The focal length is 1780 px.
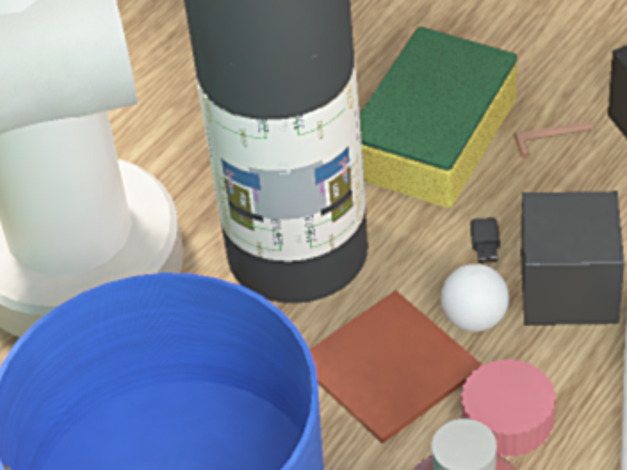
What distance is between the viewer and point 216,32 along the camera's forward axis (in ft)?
3.033

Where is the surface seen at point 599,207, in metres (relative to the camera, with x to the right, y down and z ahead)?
(0.167, -0.016, 1.035)

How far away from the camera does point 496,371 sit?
1.004 meters

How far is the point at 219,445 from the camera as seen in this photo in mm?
1006

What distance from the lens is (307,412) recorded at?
97.5cm

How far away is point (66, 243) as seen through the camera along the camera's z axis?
40.82 inches

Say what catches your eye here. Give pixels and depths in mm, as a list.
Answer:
- tile (390,365): 1033 mm
- USB stick (485,239): 1085 mm
- sponge (435,114): 1117 mm

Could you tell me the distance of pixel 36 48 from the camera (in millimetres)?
922

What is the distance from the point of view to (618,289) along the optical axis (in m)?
1.023

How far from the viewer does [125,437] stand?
3.329 ft
